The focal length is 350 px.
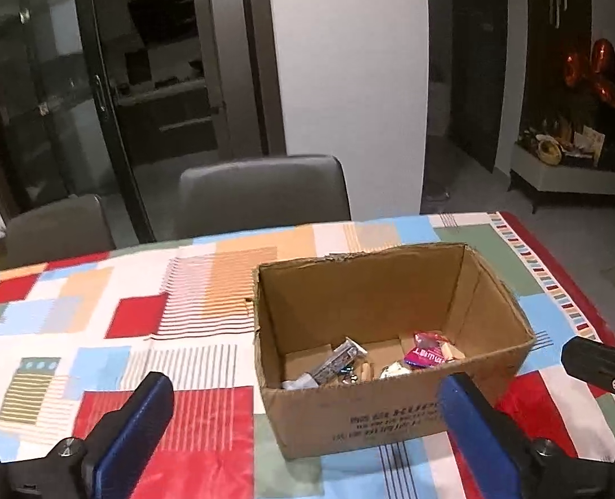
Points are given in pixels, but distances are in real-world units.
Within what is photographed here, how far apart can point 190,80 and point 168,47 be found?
0.577 meters

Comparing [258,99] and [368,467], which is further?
[258,99]

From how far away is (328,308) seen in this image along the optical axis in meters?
0.382

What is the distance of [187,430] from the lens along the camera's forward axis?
347mm

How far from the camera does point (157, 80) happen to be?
10.246ft

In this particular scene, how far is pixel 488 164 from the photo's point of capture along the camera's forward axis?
8.752 feet

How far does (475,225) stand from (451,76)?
3.102m

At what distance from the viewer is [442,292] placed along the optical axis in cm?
38.9

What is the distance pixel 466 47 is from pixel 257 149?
248.4 centimetres

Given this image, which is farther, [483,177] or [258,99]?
[483,177]

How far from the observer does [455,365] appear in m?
0.230

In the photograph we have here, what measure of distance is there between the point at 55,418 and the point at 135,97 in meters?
3.314

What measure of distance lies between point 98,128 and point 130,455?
1659 millimetres

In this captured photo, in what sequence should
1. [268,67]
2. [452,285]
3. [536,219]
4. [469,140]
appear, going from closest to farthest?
[452,285]
[268,67]
[536,219]
[469,140]

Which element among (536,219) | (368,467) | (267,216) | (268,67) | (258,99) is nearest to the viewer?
(368,467)

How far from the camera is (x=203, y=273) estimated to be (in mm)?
589

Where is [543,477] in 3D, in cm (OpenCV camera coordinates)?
(5.7, 5.3, 5.4)

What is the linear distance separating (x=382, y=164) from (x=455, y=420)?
1430mm

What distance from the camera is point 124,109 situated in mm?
2888

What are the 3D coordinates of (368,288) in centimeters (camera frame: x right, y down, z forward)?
(6.7, 4.2, 37.2)

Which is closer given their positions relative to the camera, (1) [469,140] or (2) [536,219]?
(2) [536,219]

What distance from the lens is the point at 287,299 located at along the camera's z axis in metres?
0.366

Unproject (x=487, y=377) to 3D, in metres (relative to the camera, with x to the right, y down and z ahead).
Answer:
(0.153, 0.105, 0.251)
